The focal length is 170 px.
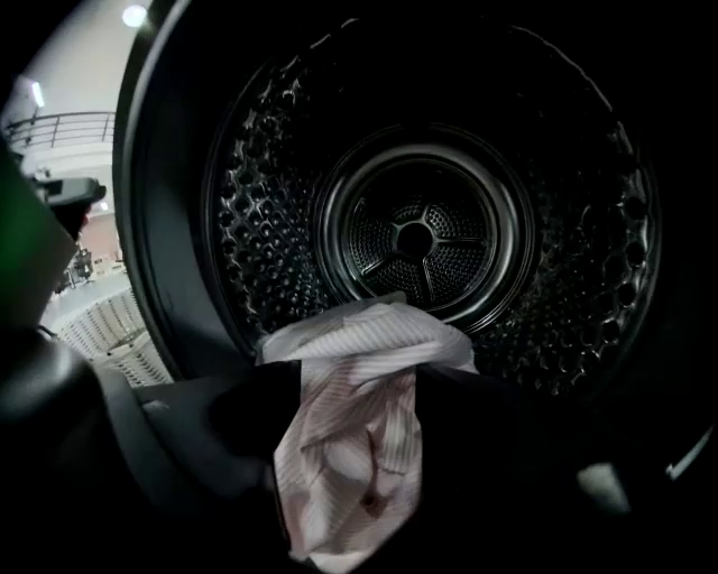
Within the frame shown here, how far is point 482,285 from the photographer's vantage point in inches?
14.54

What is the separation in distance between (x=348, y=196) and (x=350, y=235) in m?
0.11

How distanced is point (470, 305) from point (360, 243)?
1.118ft

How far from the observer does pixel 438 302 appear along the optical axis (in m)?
0.44

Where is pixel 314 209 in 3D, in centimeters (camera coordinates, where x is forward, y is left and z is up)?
(42.8, 10.4, 19.3)

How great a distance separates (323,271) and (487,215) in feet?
1.52

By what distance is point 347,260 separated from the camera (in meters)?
0.49

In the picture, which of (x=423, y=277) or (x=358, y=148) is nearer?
(x=358, y=148)

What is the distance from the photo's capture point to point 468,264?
0.38 m

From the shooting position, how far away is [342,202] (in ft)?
1.41

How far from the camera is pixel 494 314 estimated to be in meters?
0.35

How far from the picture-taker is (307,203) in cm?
40.4

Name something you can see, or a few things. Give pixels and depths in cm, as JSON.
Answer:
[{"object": "drum", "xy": [422, 241], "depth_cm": 41.5}]

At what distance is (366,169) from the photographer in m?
0.38

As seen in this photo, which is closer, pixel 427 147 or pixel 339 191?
pixel 427 147

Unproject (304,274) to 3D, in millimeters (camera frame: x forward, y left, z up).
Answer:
(438, 130, 19)

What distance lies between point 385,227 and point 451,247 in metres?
0.18
